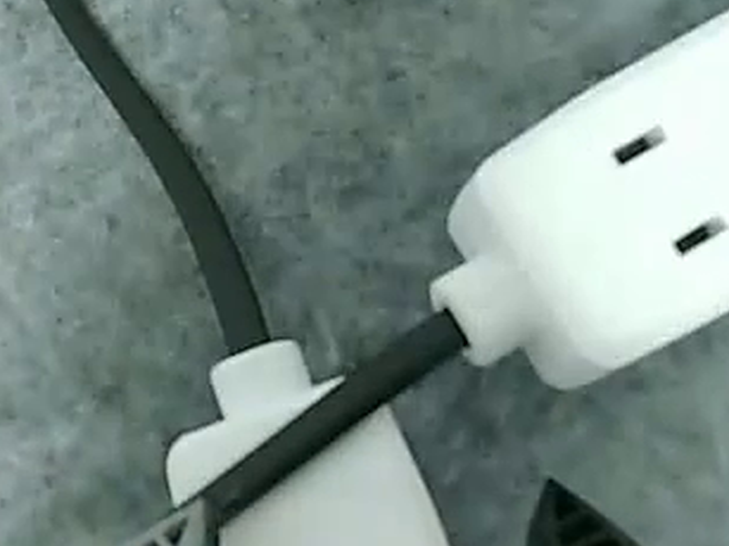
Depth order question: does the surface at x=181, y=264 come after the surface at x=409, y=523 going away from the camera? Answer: Yes.
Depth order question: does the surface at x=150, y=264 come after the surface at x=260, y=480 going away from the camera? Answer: Yes.
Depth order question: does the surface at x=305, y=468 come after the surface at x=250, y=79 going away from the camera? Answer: No.
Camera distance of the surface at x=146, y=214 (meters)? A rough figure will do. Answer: 0.17 m.
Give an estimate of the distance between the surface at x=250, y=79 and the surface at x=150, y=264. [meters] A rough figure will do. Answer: 0.03 m.
